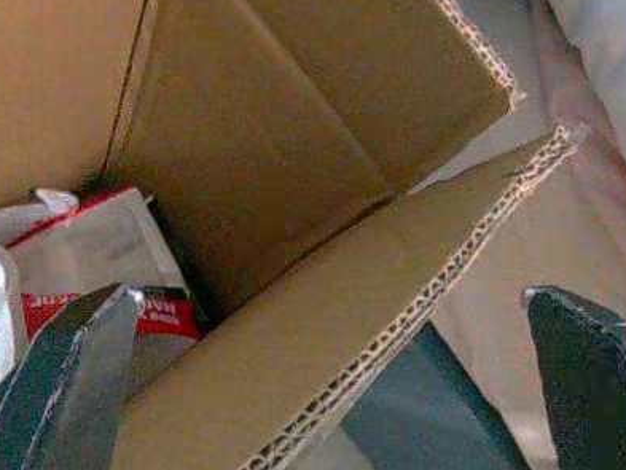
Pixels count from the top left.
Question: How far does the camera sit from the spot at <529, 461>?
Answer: The camera is 17.0in from the spot at <529, 461>.

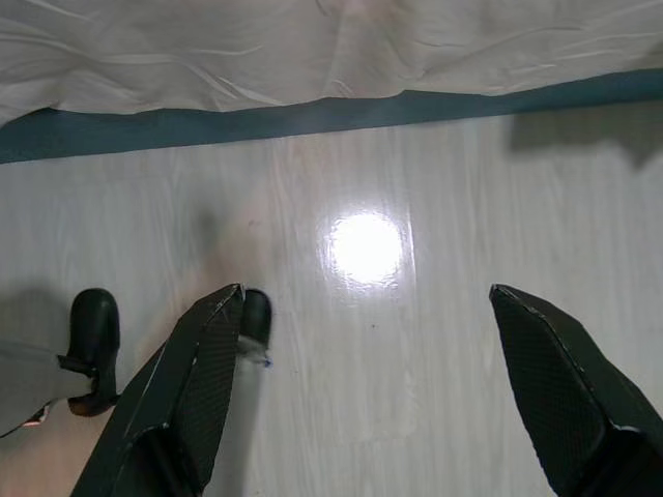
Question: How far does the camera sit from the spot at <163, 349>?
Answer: The camera is 3.2in from the spot at <163, 349>.

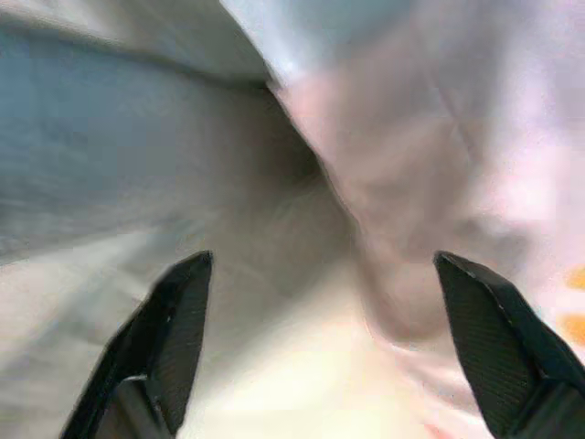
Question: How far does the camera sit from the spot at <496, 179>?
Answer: The camera is 4.5in from the spot at <496, 179>.

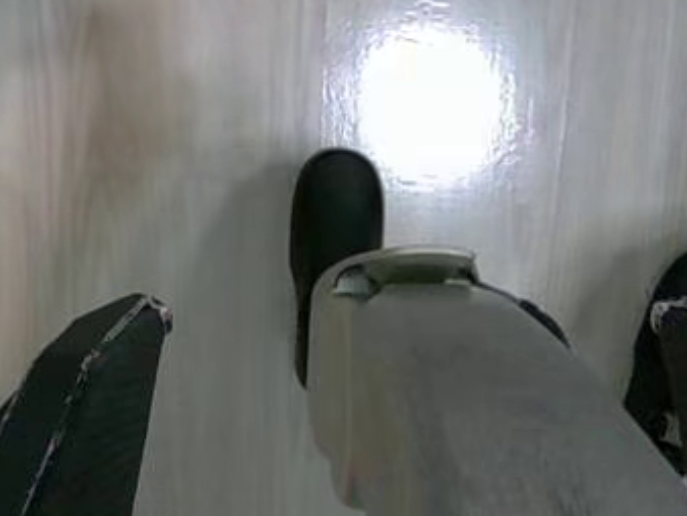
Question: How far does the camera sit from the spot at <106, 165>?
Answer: The camera is 25.4in from the spot at <106, 165>.

